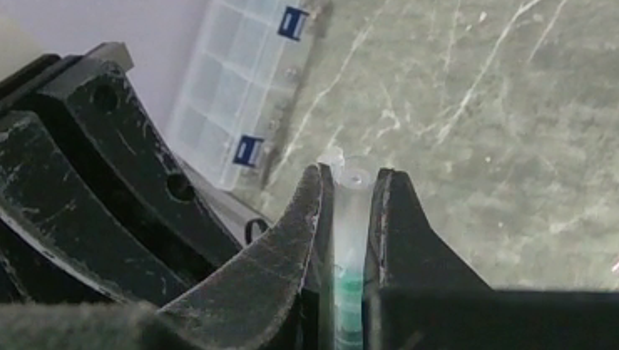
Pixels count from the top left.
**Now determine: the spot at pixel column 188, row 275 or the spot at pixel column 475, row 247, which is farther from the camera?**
The spot at pixel column 475, row 247.

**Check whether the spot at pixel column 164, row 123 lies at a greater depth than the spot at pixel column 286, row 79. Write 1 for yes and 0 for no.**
1

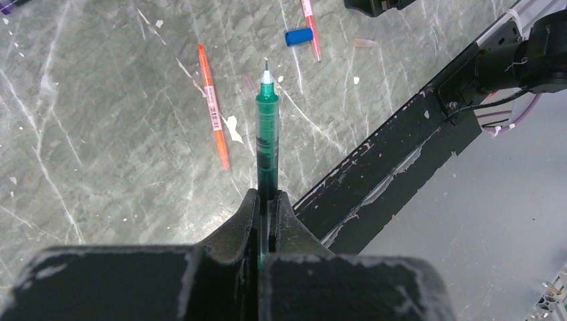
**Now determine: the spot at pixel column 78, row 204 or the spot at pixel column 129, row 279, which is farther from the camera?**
The spot at pixel column 78, row 204.

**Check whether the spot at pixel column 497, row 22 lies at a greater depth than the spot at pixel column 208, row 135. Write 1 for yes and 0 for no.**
1

